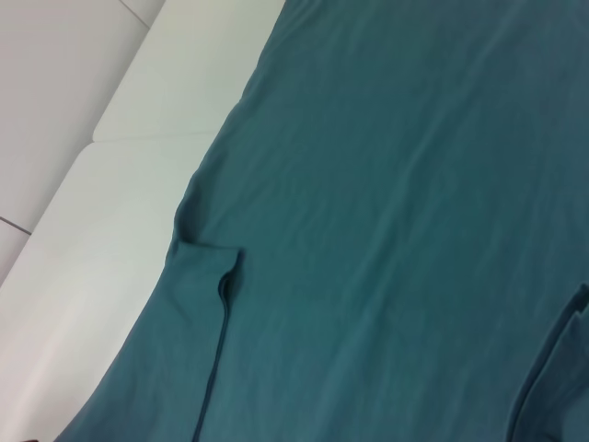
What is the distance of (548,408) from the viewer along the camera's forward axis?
0.918ft

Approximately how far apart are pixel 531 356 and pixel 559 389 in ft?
0.107

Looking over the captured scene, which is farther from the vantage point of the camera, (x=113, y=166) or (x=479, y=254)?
(x=113, y=166)

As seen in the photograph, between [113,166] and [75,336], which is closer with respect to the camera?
[75,336]

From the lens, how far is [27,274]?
741 mm

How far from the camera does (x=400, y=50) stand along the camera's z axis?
50.6 cm

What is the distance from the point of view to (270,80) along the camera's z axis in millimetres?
612

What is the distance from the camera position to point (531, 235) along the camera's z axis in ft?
1.131

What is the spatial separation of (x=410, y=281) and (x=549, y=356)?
0.118m

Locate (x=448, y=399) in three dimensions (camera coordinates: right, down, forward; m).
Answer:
(0.086, 0.102, 0.326)

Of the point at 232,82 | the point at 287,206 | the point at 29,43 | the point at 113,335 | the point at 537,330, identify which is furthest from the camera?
the point at 29,43

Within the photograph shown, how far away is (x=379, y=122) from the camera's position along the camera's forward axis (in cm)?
47.6

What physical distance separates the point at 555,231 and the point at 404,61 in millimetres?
226

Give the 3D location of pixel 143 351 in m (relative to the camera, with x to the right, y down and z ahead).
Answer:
(-0.143, 0.117, 0.511)

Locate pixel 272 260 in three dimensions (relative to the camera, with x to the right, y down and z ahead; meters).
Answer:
(-0.023, 0.032, 0.472)

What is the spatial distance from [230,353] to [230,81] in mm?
351

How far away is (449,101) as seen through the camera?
0.440 m

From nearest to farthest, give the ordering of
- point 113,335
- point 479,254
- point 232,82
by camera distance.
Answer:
point 479,254 → point 113,335 → point 232,82

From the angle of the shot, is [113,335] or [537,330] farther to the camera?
[113,335]

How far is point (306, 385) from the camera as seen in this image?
0.391 m

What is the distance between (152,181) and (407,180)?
34.9 centimetres

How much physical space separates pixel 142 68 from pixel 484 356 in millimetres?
701

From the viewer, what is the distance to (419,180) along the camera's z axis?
419 millimetres
